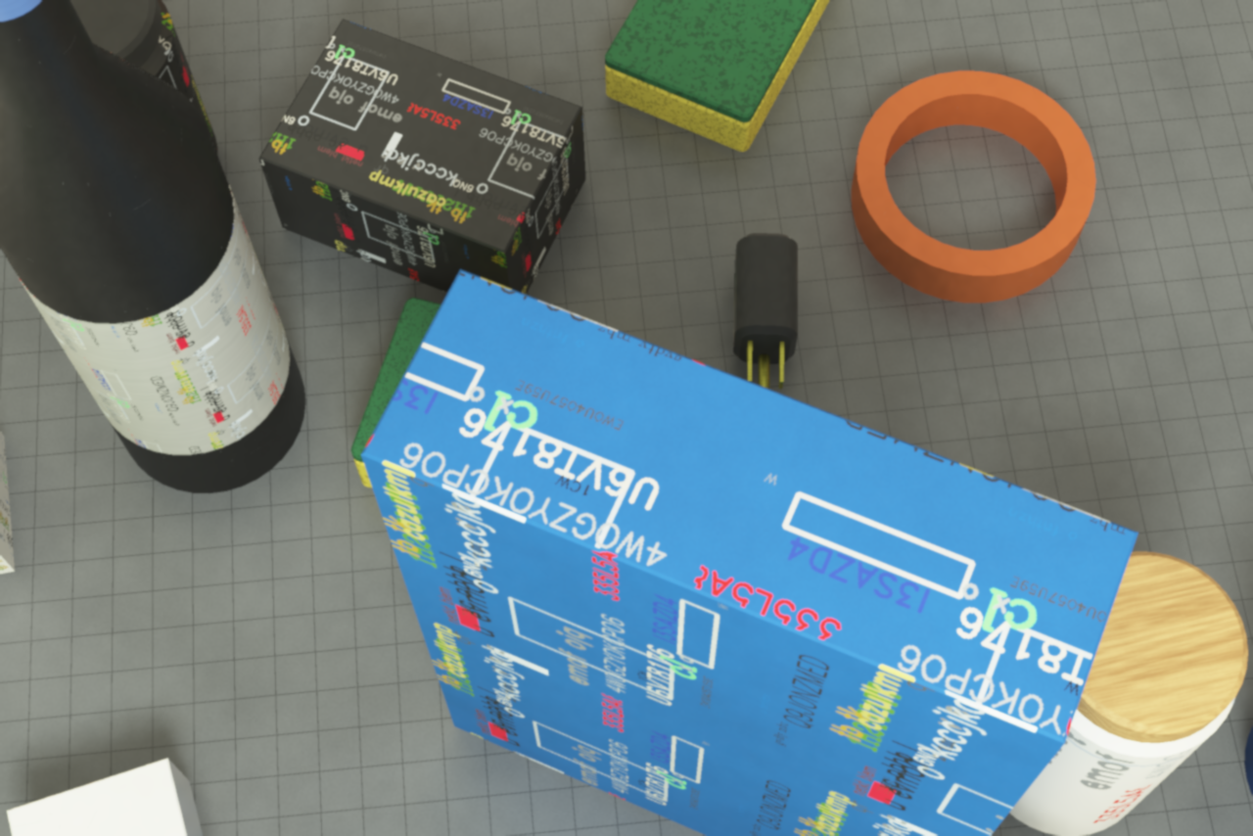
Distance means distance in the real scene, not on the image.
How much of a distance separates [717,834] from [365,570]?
172 millimetres

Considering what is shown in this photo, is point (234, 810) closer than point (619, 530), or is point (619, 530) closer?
point (619, 530)

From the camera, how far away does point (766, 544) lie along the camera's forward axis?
471 millimetres

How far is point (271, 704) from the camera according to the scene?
2.388ft

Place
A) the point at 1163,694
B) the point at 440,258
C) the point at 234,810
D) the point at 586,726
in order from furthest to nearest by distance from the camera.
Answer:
the point at 440,258
the point at 234,810
the point at 586,726
the point at 1163,694

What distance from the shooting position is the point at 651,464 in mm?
480

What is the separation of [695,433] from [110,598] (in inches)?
13.72

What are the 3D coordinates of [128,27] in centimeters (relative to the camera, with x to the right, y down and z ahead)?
(-18.8, -14.7, 72.0)

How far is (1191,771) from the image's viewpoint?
715 millimetres

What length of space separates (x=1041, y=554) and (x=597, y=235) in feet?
1.236

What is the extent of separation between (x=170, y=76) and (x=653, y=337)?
0.718 ft

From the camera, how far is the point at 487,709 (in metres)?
0.674

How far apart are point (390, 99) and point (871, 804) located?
35.8 centimetres

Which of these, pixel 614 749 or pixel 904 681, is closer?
pixel 904 681

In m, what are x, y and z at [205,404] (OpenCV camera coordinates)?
(-0.153, -0.005, 0.694)

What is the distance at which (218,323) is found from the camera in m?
0.657

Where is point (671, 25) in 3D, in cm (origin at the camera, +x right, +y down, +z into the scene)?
(1.9, -16.8, 81.8)

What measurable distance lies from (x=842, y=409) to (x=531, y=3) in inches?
9.45

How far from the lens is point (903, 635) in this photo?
46.1cm

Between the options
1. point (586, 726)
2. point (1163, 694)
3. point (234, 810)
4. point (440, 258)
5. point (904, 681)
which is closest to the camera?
point (904, 681)

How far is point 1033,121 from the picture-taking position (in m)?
0.809

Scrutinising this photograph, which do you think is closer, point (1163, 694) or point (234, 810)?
point (1163, 694)

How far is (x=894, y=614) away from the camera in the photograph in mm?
463
